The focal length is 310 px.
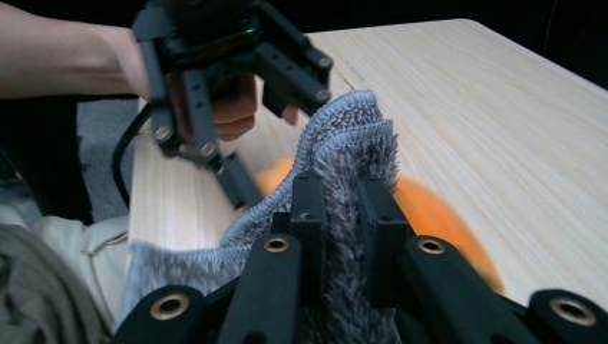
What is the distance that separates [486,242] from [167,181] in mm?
278

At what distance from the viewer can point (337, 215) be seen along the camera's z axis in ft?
0.290

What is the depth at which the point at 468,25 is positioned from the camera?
0.580 meters

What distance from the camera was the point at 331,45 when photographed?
0.498 m

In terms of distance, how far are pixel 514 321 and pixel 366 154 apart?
6.4cm

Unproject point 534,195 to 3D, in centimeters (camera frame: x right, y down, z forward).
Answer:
(21.1, 2.2, 28.3)

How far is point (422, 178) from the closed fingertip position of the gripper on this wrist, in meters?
0.210

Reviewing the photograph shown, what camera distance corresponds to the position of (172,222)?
25.3cm

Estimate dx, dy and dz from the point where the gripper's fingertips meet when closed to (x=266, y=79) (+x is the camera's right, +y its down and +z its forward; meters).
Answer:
(-0.031, -0.060, 0.068)

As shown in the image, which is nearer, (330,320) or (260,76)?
(330,320)

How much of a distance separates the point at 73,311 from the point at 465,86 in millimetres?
506

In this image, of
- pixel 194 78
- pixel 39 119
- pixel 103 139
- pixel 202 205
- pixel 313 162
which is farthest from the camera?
pixel 103 139

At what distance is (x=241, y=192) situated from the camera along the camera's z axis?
139 mm

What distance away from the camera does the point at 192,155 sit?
0.147 meters

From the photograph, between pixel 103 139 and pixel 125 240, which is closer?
pixel 125 240

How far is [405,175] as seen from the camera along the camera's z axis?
11.71 inches

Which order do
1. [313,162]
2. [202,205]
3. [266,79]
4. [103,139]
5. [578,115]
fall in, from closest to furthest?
[313,162] < [266,79] < [202,205] < [578,115] < [103,139]

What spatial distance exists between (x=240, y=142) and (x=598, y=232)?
32.8 centimetres

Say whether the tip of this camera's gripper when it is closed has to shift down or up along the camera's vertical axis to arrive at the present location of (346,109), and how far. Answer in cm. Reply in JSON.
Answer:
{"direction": "up", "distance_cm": 2.9}

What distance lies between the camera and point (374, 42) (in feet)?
1.681

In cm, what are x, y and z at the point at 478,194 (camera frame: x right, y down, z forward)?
(15.9, 2.0, 28.3)

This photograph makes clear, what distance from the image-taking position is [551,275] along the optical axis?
228 millimetres

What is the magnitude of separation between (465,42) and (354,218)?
1.829 feet

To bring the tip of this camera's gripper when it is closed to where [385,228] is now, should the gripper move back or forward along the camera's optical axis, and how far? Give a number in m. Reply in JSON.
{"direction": "back", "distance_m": 0.042}

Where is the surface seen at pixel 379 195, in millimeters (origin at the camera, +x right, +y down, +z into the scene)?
(20, 6, 84)

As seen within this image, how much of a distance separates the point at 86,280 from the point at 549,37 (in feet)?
5.582

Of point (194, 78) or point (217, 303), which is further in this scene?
point (194, 78)
